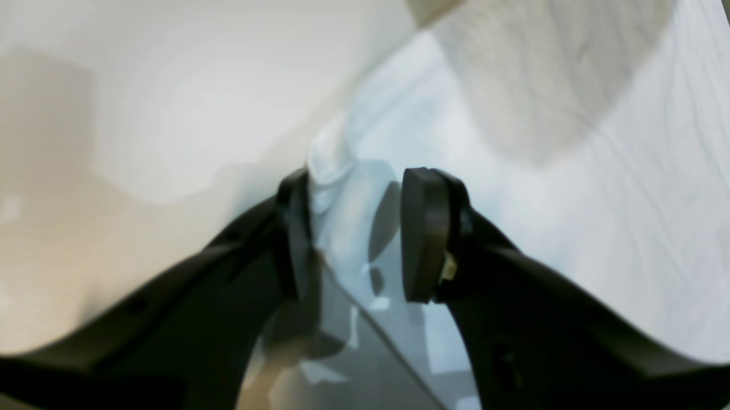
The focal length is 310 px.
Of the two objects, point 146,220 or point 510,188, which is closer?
point 146,220

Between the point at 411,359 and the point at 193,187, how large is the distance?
0.378 feet

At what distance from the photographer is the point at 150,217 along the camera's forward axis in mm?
104

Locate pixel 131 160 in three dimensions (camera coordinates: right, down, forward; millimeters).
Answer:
(-80, -16, 102)

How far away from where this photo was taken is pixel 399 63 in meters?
0.139

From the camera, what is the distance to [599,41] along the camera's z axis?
0.193 meters

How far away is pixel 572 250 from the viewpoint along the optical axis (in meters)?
0.182

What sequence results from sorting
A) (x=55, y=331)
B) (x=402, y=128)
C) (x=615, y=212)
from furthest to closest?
(x=615, y=212), (x=402, y=128), (x=55, y=331)

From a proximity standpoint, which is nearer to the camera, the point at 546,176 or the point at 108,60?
the point at 108,60

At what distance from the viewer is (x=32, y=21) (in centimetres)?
9.3

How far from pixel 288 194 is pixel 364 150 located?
49mm

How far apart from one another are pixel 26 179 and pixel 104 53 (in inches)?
1.82

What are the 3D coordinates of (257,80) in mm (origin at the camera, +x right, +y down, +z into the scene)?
(-43, -49, 117)

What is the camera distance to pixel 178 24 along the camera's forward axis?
4.25 inches

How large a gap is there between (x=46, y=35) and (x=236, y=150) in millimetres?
65

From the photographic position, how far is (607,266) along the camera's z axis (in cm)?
19.3

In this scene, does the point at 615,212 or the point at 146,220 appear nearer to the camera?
the point at 146,220

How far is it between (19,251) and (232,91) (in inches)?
3.24

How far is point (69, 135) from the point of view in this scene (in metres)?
0.097

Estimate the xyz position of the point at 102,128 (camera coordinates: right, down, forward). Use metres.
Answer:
(-0.087, -0.026, 0.100)

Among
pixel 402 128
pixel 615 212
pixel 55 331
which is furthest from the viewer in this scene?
pixel 615 212

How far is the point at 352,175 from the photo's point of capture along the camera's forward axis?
125 mm

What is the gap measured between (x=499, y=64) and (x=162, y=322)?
0.177 m
